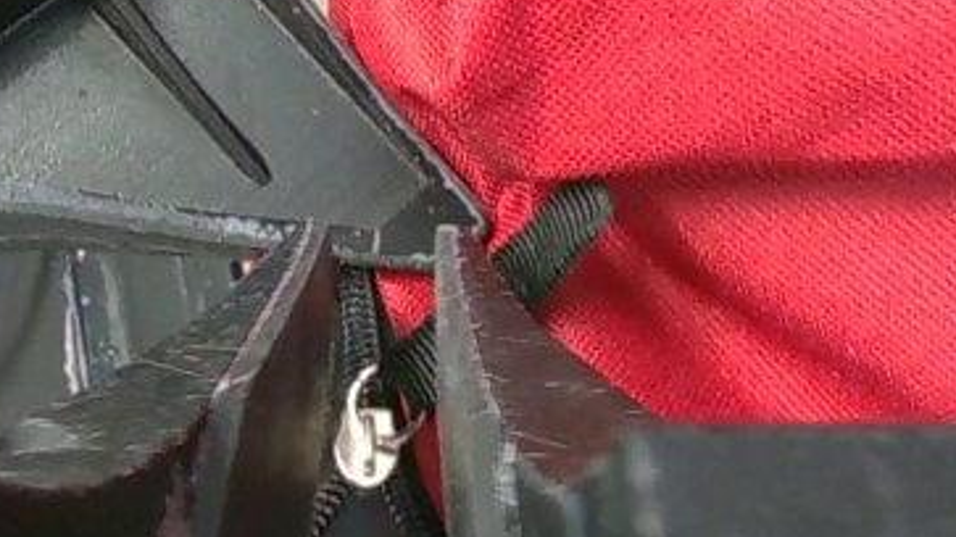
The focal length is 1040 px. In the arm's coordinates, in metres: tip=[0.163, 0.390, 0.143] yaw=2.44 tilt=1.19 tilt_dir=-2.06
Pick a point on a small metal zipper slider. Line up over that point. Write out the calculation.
Small metal zipper slider: pixel (372, 443)
Spot straight below the gripper: (430, 264)
Offset right in the picture: about -0.009 m
Offset up in the picture: about -0.027 m
Picture right, in the arm's axes = (cos(yaw), sin(yaw)) = (cos(2.44), sin(2.44)) = (-0.764, 0.645)
Picture up, in the arm's axes = (-sin(yaw), cos(yaw)) = (-0.645, -0.764)
Move = offset right * picture right + offset up * picture up = -0.009 * (-0.764, 0.645) + (-0.027) * (-0.645, -0.764) = (0.024, 0.015) m
Goal = tip + move = (0.163, 0.390) + (0.024, 0.015) = (0.187, 0.405) m
Distance to move = sqrt(0.024^2 + 0.015^2) = 0.028 m
Lined up already (within 0.02 m)? 0.028 >= 0.02, so no
